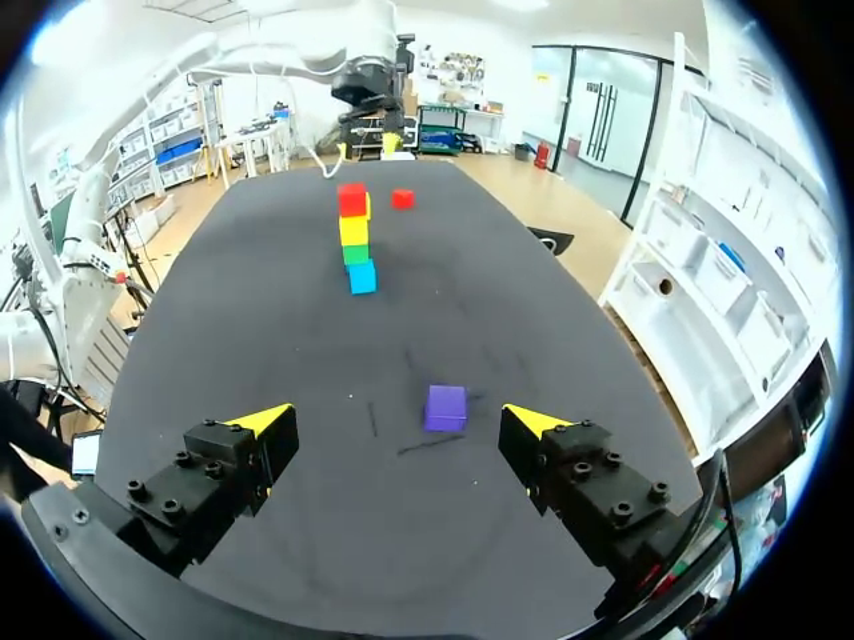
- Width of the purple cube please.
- around 0.033 m
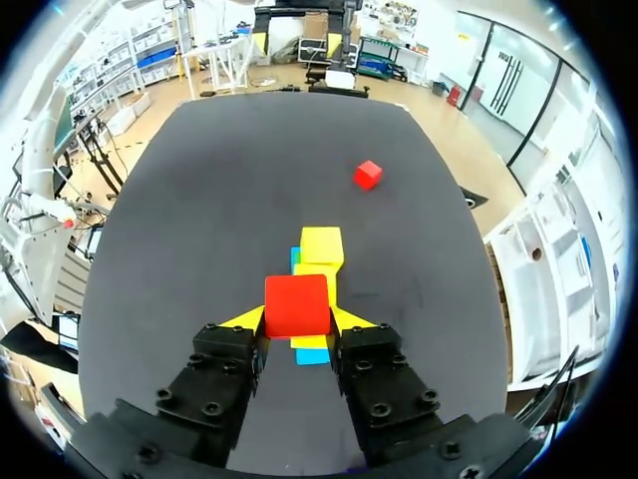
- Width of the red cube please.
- around 0.033 m
